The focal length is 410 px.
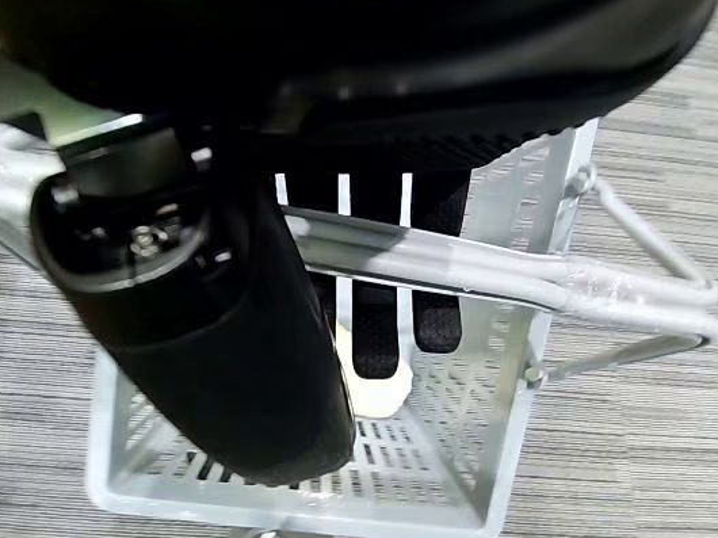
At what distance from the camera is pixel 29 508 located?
0.49 metres

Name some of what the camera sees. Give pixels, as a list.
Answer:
- white wire basket (323,487)

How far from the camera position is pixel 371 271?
103 mm

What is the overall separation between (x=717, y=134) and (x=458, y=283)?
1.10 metres

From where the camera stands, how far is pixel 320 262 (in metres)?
0.10

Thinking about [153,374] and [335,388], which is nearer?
[153,374]

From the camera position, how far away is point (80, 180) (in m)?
0.05

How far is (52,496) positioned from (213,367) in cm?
64.7

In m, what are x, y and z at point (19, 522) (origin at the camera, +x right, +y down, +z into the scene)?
(-0.440, 0.328, 0.487)

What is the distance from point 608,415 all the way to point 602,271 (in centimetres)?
63.4

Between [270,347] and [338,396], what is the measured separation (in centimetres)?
3.1

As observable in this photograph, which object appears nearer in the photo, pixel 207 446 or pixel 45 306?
pixel 207 446

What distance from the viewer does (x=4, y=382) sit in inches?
21.68

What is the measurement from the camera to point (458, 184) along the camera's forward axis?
0.13 meters

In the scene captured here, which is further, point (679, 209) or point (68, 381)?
point (679, 209)

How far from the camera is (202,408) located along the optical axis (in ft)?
0.23

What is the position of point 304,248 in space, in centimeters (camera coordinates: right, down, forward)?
(-1.4, -0.5, 10.2)

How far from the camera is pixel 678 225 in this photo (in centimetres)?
78.3
